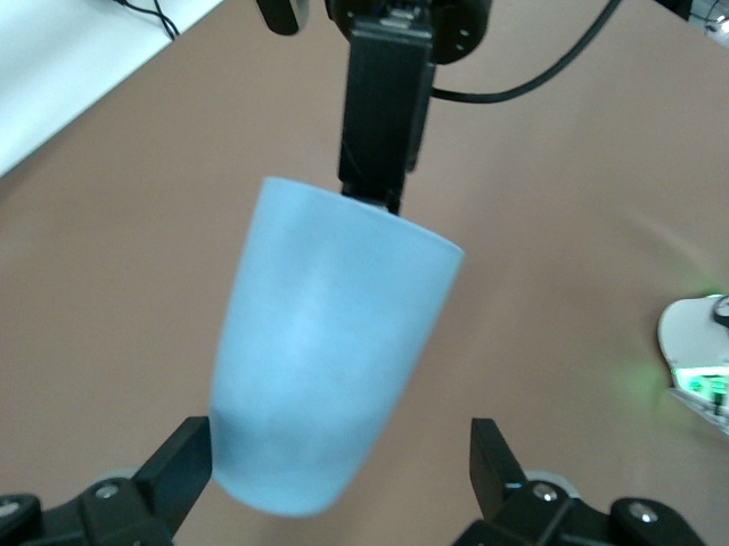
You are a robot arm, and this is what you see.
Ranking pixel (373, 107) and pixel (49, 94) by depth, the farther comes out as pixel (49, 94).
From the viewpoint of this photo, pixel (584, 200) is 767mm away.
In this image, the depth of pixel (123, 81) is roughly 700mm.
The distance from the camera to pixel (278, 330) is 128mm.
